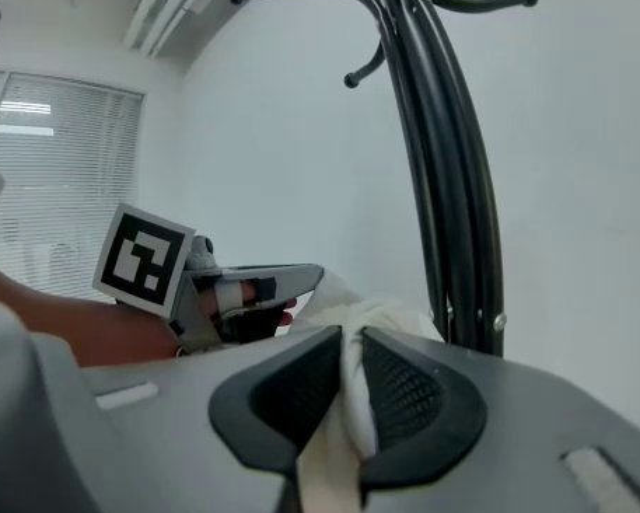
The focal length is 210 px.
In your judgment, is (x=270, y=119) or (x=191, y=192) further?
(x=191, y=192)

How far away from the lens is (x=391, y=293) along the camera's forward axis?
1.880 feet

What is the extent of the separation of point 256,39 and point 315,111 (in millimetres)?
715

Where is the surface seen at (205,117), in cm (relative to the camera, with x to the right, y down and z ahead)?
(-76.2, -83.8, 110.3)

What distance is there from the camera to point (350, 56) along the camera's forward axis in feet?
1.63

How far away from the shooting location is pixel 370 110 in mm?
501

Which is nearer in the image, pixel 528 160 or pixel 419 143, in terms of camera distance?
pixel 419 143

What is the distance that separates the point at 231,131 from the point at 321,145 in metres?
0.61

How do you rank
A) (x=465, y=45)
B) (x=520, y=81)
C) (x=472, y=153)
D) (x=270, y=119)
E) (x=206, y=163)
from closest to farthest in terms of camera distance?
(x=472, y=153) → (x=520, y=81) → (x=465, y=45) → (x=270, y=119) → (x=206, y=163)

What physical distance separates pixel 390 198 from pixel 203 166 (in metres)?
1.15

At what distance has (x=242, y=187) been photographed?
910mm

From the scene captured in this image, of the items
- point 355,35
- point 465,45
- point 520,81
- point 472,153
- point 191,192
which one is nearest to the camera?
point 472,153

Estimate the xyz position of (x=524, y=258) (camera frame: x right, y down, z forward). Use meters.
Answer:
(0.462, 0.023, 0.350)

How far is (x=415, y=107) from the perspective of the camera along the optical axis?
0.367 feet

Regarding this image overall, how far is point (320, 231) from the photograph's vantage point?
0.69 m

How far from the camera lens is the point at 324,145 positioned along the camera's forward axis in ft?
2.02

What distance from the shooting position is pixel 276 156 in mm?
755

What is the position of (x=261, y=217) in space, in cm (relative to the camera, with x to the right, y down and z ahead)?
(-24.5, -15.4, 85.9)

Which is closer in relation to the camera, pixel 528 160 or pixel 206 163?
pixel 528 160

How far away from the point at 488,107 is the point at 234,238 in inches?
42.98

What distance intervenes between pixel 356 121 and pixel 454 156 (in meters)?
0.55

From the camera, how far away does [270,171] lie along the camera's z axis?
78.5cm

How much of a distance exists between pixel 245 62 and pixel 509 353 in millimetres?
1612
